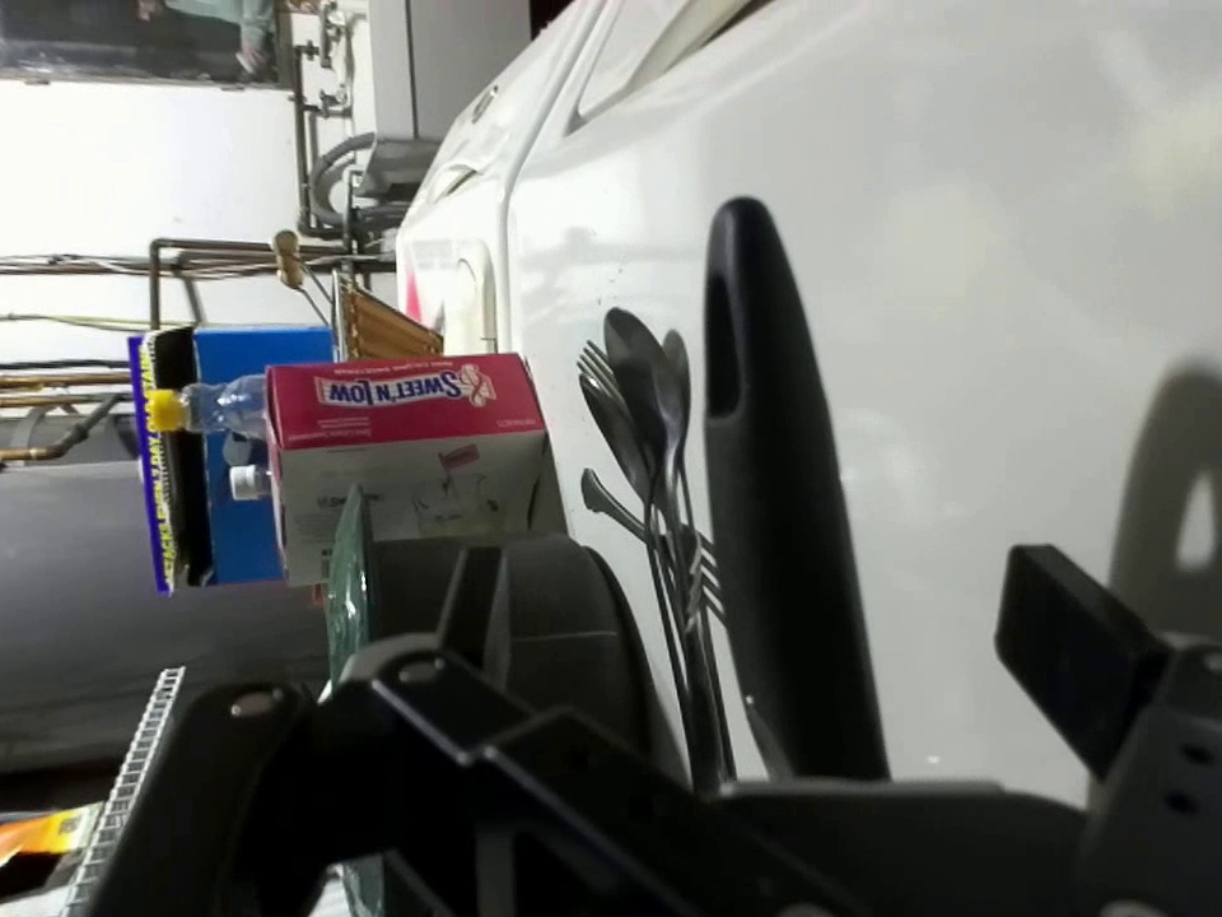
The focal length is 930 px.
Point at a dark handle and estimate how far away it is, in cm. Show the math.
Pixel: (784, 552)
Edges: (712, 505), (839, 484)
Size in the image = √((839 − 712)² + (505 − 484)²) = 129 px
Actual size ≈ 2.2 cm
Depth = focal length × actual size / size in the image = 930 × 2.2 / 129 = 15.9 cm
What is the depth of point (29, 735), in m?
1.335
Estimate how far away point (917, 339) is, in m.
0.216
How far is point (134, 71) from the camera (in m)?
2.241
